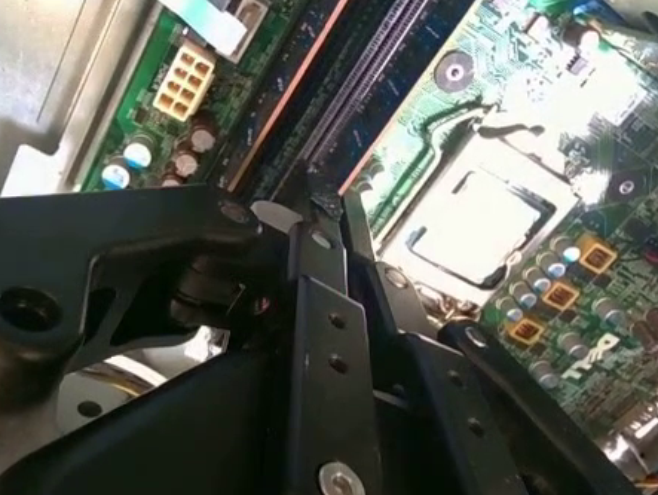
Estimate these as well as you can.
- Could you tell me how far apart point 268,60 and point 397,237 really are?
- 2.8in.
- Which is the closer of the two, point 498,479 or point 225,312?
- Point 498,479.
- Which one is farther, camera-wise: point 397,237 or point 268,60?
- Point 397,237.
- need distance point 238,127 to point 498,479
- 4.7in.
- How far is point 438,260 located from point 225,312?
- 4.3in.
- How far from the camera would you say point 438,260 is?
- 8.0in.
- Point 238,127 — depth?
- 6.5in.
